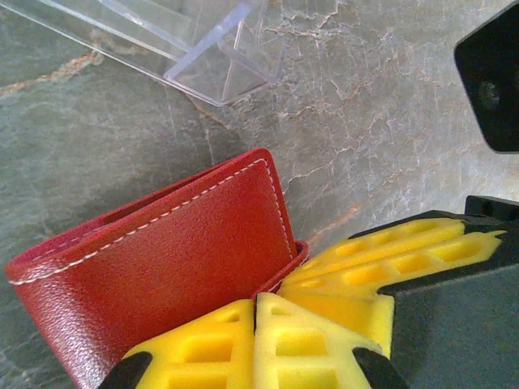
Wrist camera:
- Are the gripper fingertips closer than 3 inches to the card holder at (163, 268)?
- yes
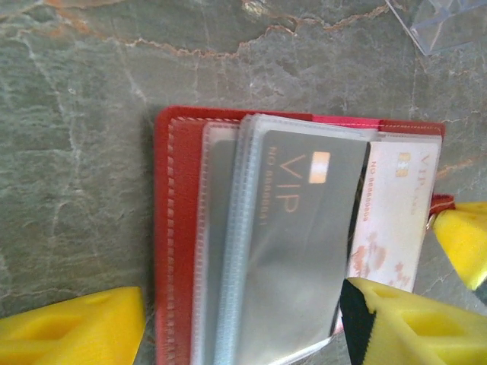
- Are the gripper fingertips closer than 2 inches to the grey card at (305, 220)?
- yes
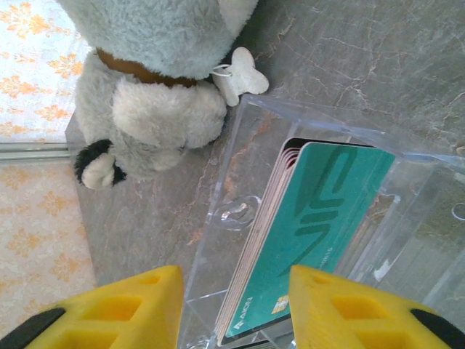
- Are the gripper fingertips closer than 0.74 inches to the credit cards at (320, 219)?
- no
